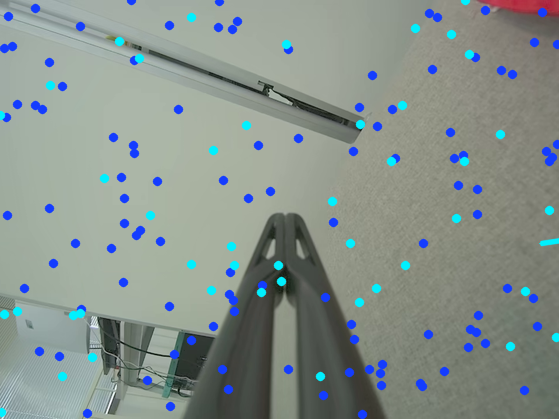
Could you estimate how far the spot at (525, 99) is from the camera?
148 mm
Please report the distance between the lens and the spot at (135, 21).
553 mm
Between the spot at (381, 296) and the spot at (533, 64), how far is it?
176 mm
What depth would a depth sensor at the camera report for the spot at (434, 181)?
199 mm
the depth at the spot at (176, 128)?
684 mm
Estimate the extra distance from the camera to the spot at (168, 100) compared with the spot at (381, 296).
423 mm
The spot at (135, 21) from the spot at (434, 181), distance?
634 mm
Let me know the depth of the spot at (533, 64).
149 mm
